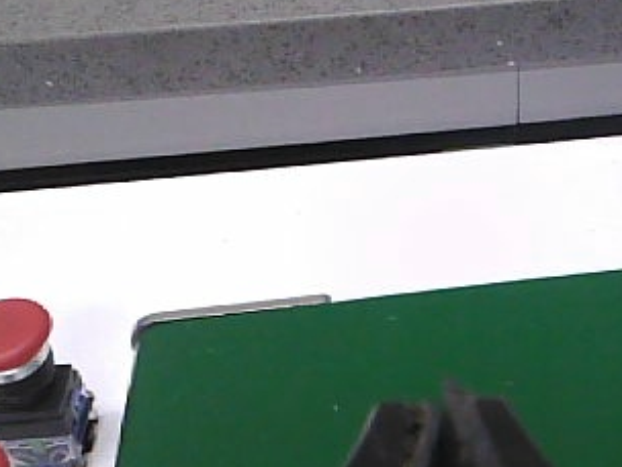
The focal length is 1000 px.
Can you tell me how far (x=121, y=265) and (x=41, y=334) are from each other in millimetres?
138

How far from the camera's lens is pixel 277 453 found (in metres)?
0.357

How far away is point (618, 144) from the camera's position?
572mm

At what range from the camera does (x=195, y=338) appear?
1.324 feet

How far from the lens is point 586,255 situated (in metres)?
0.506

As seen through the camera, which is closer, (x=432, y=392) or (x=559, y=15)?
(x=432, y=392)

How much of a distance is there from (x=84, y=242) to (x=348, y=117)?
0.529 feet

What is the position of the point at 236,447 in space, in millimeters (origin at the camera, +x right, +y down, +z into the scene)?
(-26, 76, 361)

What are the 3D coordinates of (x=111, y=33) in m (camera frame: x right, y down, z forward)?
(-0.103, -0.104, 0.541)

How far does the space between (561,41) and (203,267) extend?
0.746ft

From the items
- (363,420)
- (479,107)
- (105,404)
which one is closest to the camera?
(363,420)

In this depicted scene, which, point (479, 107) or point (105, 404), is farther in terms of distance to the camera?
point (479, 107)

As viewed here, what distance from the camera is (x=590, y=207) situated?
53.2 centimetres

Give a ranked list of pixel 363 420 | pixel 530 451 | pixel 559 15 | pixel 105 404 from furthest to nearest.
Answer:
pixel 559 15 > pixel 105 404 > pixel 363 420 > pixel 530 451

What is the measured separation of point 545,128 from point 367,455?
1.665 ft

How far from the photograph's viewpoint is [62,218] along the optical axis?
58.6 cm

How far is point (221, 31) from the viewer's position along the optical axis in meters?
0.536

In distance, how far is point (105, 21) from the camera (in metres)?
0.549

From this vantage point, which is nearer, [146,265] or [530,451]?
[530,451]

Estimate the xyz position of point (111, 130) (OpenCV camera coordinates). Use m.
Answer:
(-0.112, -0.059, 0.590)

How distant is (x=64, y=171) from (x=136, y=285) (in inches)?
4.44

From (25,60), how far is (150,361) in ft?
0.744

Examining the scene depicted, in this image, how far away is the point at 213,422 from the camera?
37.2 cm
